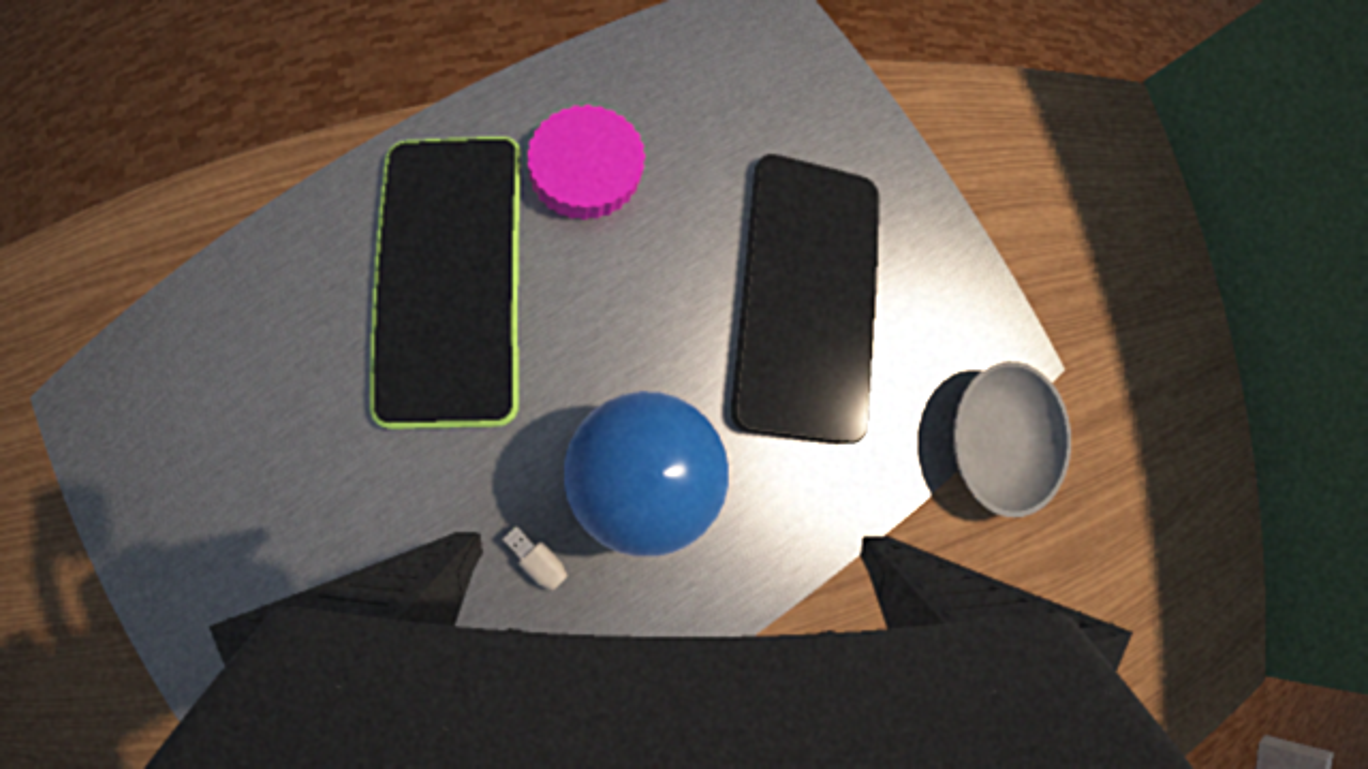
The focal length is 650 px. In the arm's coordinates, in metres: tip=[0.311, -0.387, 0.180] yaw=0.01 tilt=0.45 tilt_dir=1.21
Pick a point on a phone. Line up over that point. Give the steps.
Phone: pixel (447, 285)
Going straight down, the gripper lands at: (621, 515)
Offset right in the image ≈ -0.077 m
Offset up in the image ≈ 0.097 m
Image right, in the arm's axes = (cos(yaw), sin(yaw)) = (cos(0.01), sin(0.01)) = (1.000, 0.010)
Image up, in the arm's axes = (-sin(yaw), cos(yaw)) = (-0.010, 1.000)
Move = offset right * image right + offset up * image up = -0.077 * (1.000, 0.010) + 0.097 * (-0.010, 1.000) = (-0.078, 0.096) m
Goal = tip + move = (0.311, -0.387) + (-0.078, 0.096) = (0.233, -0.291) m
Length of the move = sqrt((-0.078)^2 + 0.096^2) = 0.124 m
Already lined up (within 0.02 m)? 0.124 >= 0.02, so no
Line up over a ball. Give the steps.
Ball: pixel (646, 473)
Going straight down, the gripper lands at: (621, 515)
Offset right in the image ≈ 0.008 m
Offset up in the image ≈ 0.016 m
Image right, in the arm's axes = (cos(yaw), sin(yaw)) = (cos(0.01), sin(0.01)) = (1.000, 0.010)
Image up, in the arm's axes = (-sin(yaw), cos(yaw)) = (-0.010, 1.000)
Move = offset right * image right + offset up * image up = 0.008 * (1.000, 0.010) + 0.016 * (-0.010, 1.000) = (0.008, 0.016) m
Goal = tip + move = (0.311, -0.387) + (0.008, 0.016) = (0.319, -0.371) m
Length of the move = sqrt(0.008^2 + 0.016^2) = 0.018 m
Already lined up (within 0.02 m)? 0.018 < 0.02, so yes
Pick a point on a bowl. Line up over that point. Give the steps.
Bowl: pixel (1012, 438)
Going straight down, the gripper lands at: (621, 515)
Offset right in the image ≈ 0.220 m
Offset up in the image ≈ 0.033 m
Image right, in the arm's axes = (cos(yaw), sin(yaw)) = (cos(0.01), sin(0.01)) = (1.000, 0.010)
Image up, in the arm's axes = (-sin(yaw), cos(yaw)) = (-0.010, 1.000)
Move = offset right * image right + offset up * image up = 0.220 * (1.000, 0.010) + 0.033 * (-0.010, 1.000) = (0.220, 0.035) m
Goal = tip + move = (0.311, -0.387) + (0.220, 0.035) = (0.531, -0.352) m
Length of the move = sqrt(0.220^2 + 0.035^2) = 0.223 m
Already lined up (within 0.02 m)? 0.223 >= 0.02, so no
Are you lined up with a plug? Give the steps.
Plug: pixel (537, 560)
Going straight down, the gripper lands at: (621, 515)
Offset right in the image ≈ -0.031 m
Offset up in the image ≈ -0.024 m
Image right, in the arm's axes = (cos(yaw), sin(yaw)) = (cos(0.01), sin(0.01)) = (1.000, 0.010)
Image up, in the arm's axes = (-sin(yaw), cos(yaw)) = (-0.010, 1.000)
Move = offset right * image right + offset up * image up = -0.031 * (1.000, 0.010) + (-0.024) * (-0.010, 1.000) = (-0.031, -0.024) m
Goal = tip + move = (0.311, -0.387) + (-0.031, -0.024) = (0.280, -0.411) m
Length of the move = sqrt((-0.031)^2 + (-0.024)^2) = 0.039 m
Lined up (within 0.02 m)? 0.039 >= 0.02, so no
